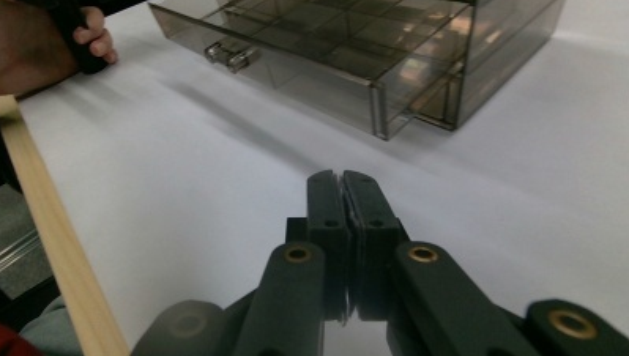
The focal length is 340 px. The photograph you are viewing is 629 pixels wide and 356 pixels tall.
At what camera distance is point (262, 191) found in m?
0.19

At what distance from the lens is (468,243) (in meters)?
0.15

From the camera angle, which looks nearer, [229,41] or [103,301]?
[103,301]

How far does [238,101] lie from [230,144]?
0.05 metres

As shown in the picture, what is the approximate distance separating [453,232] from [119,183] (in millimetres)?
201

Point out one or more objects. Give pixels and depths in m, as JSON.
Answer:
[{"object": "drawer handle", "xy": [229, 54], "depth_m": 0.202}]

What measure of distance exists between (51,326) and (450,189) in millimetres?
348

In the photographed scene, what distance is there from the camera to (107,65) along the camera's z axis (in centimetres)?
35.2

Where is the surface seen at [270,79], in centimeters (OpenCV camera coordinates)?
(-2.5, -5.6, 19.5)

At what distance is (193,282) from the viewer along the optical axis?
0.16m

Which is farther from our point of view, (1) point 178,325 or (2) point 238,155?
(2) point 238,155

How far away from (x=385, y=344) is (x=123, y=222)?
6.13 inches

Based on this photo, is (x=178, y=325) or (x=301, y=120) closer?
(x=178, y=325)

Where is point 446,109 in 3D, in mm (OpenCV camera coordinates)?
(74, -38, 192)

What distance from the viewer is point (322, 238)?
3.05 inches

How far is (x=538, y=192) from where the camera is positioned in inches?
6.38

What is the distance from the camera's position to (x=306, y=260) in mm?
68

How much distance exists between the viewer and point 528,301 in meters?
0.13
